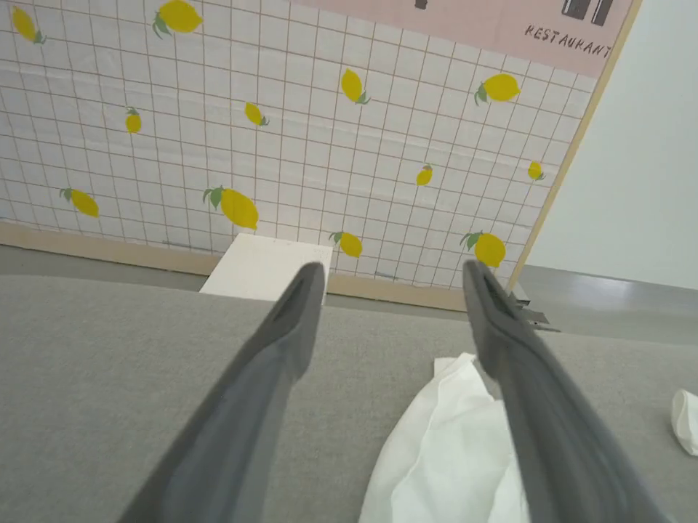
Q1. How far away does the lemon-print wall seen at (280, 144) sit from the point where this was shot?
A: 33.6 cm
B: 72.2 cm
A1. B

Q2. Tell me how far into the scene point (30, 216) sits, measured from the camera.
A: 202.5 cm
B: 130.3 cm
C: 83.8 cm
A2. C

Q3. If I'm looking through this camera, how far away is point (382, 256)?
A: 85.8 cm
B: 59.5 cm
A3. A

